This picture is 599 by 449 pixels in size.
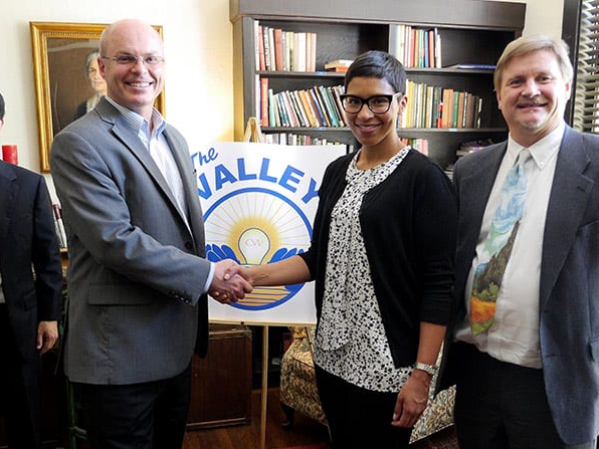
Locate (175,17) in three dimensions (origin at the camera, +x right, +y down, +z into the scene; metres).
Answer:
(-0.71, -1.19, 3.17)

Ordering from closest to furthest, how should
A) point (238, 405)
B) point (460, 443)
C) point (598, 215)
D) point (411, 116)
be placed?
point (598, 215), point (460, 443), point (238, 405), point (411, 116)

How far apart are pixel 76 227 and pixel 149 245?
0.19m

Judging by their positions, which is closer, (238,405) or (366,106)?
(366,106)

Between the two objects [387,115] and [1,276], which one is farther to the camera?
[1,276]

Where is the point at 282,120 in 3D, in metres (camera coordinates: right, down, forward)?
(-0.10, -0.62, 3.30)

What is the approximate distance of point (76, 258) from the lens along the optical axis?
4.78ft

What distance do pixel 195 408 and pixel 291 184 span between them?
4.31ft

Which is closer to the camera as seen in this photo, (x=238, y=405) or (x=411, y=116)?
(x=238, y=405)

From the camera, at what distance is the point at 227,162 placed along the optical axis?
2222 mm

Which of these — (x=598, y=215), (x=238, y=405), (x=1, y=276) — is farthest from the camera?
(x=238, y=405)

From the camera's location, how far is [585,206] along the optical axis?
1.30 meters

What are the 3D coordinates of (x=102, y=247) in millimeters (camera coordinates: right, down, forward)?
(-484, 57, 1344)

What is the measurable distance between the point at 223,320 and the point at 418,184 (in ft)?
3.92

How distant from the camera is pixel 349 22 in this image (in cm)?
326

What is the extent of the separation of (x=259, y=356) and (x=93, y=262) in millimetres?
2274

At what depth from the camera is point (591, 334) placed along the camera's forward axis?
1.32 meters

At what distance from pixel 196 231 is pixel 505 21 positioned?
109 inches

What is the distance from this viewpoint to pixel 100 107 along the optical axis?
147 cm

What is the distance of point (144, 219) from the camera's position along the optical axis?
1.43 metres

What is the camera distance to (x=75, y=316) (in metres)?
1.45

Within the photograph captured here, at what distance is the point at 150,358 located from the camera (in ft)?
4.75

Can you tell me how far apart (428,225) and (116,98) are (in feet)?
2.89
